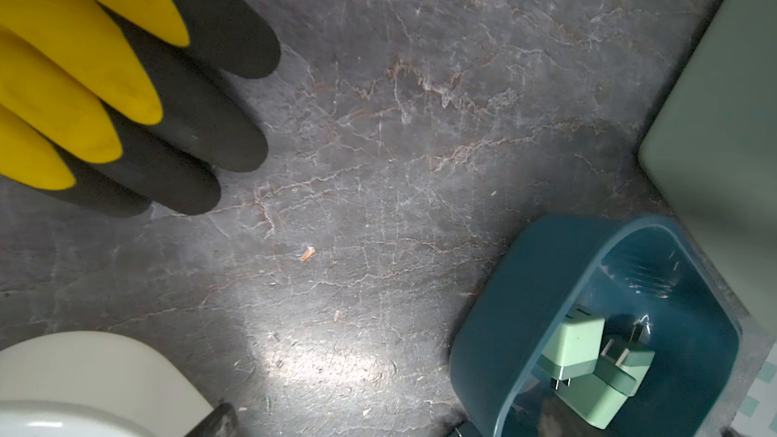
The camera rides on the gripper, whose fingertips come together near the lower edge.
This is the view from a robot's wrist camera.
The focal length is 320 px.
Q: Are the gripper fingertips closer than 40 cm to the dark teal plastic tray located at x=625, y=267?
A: yes
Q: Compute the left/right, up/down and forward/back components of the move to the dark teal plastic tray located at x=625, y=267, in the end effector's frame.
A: 19.1 cm right; 3.9 cm down; 15.9 cm forward
